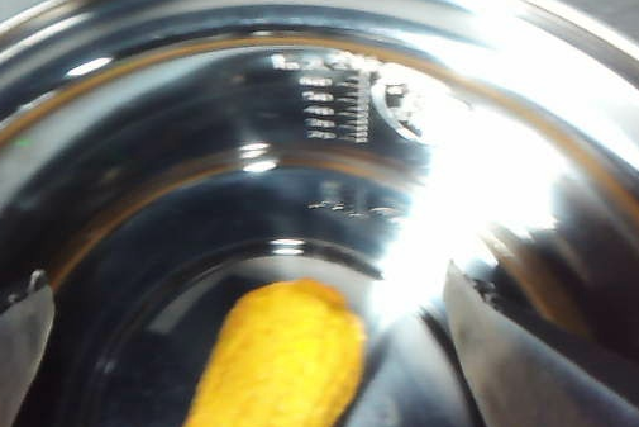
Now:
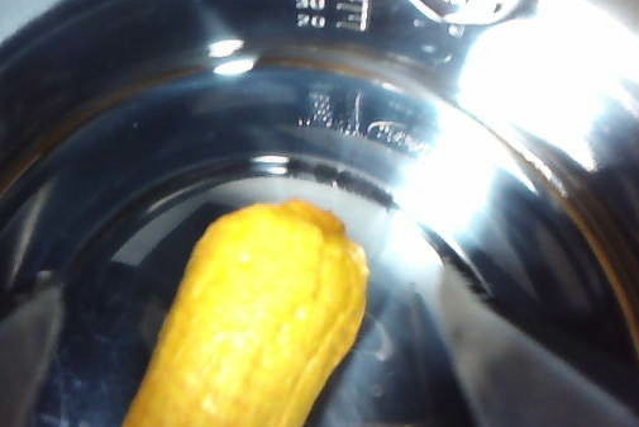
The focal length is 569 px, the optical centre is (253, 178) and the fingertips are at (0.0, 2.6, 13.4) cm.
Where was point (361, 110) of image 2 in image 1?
[361, 201]
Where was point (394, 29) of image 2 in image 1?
[385, 143]
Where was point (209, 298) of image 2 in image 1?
[238, 358]
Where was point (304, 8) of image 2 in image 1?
[314, 126]
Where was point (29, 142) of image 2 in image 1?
[90, 225]
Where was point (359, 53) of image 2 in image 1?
[360, 157]
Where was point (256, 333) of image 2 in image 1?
[275, 386]
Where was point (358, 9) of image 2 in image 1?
[354, 129]
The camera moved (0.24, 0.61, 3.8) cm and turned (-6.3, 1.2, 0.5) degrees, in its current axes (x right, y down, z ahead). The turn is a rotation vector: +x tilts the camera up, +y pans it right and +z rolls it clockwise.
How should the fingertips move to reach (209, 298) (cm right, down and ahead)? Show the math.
Match in image 1: (238, 358)
Lens distortion: small
Corrected for the turn = (238, 358) rotated by (6.3, -1.2, -0.5) degrees = (228, 292)
Parallax in x = 228 − 209 = 19 px
Pixels from centre = 228 − 253 = -25 px
Depth = (focal length × move right − pixels from centre × move ahead) / parallax = (569 × 0.24 − (-25) × 3.8) / 19 = (136.56 − (-95)) / 19 = 231.56 / 19 = 12.2 cm
Right of the camera = (x − centre x) × depth / focal length = (209 − 253) × 12.2 / 569 = -0.9 cm
Down from the camera = (y − centre y) × depth / focal length = (298 − 178) × 12.2 / 569 = 2.6 cm
Offset = (right, down, depth) − fingertips = (-0.9, 2.6, 12.2) − (0.0, 2.6, 13.4) = (-0.9, 0.0, -1.2) cm
Would the fingertips close on that exact spot? yes
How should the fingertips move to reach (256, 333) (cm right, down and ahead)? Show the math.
Match in image 1: (275, 386)
Lens distortion: small
Corrected for the turn = (275, 386) rotated by (6.3, -1.2, -0.5) degrees = (264, 317)
Parallax in y = 317 − 333 = -16 px
Pixels from centre = 317 − 178 = 139 px
Depth = (focal length × move down − pixels from centre × move ahead) / parallax = (569 × 0.61 − 139 × 3.8) / (-16) = (347.09 − 528.2) / (-16) = -181.11 / (-16) = 11.3 cm
Right of the camera = (x − centre x) × depth / focal length = (256 − 253) × 11.3 / 569 = 0.1 cm
Down from the camera = (y − centre y) × depth / focal length = (333 − 178) × 11.3 / 569 = 3.1 cm
Offset = (right, down, depth) − fingertips = (0.1, 3.1, 11.3) − (0.0, 2.6, 13.4) = (0.1, 0.5, -2.1) cm
Would the fingertips close on that exact spot? yes
